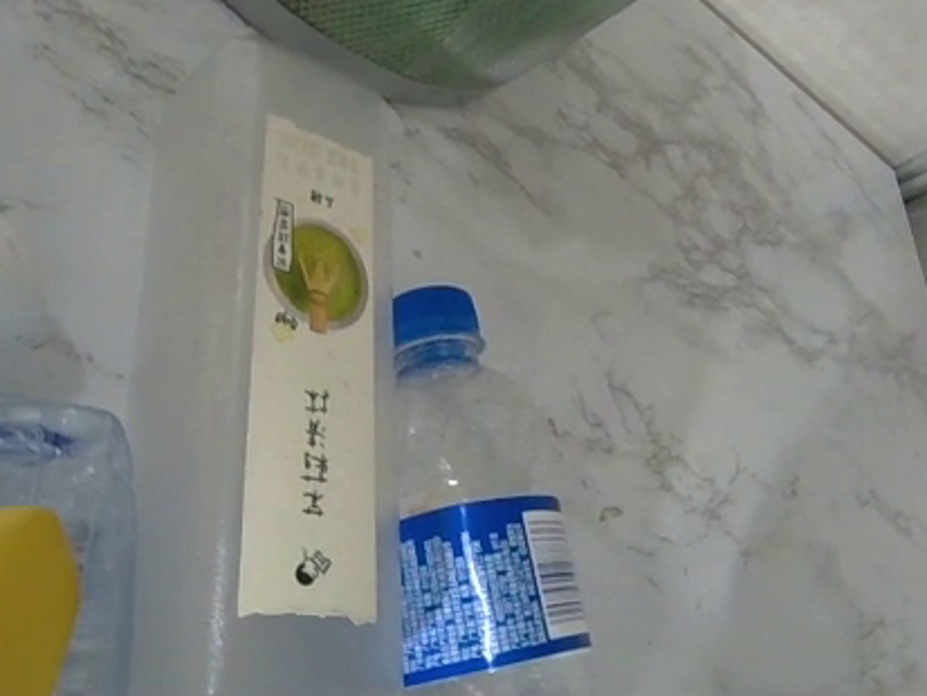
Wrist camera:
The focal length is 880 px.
Depth reading at the pale bottle at (295, 427)? In cm, please. Say it as you would aloud. Twenty centimetres.
In the left-right direction, how far is the pale bottle at (295, 427) from the fingers? In cm, please. Say it as you would aloud. Five centimetres left.
